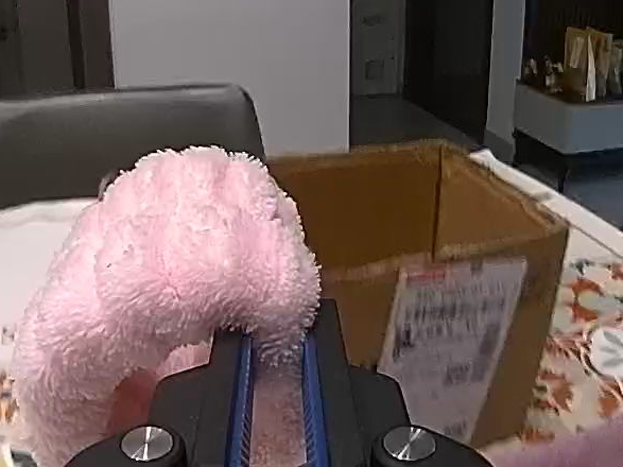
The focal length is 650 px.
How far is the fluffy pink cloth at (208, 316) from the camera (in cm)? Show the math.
Real span ≈ 5.0 cm
Edges: (32, 298), (308, 327)
Span in the image = √((308 − 32)² + (327 − 298)²) = 278 px
Depth = focal length × real span / span in the image = 650 × 5.0 / 278 = 11.7 cm
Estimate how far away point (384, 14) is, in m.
3.698
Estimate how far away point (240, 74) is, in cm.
158.2
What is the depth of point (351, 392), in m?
0.091
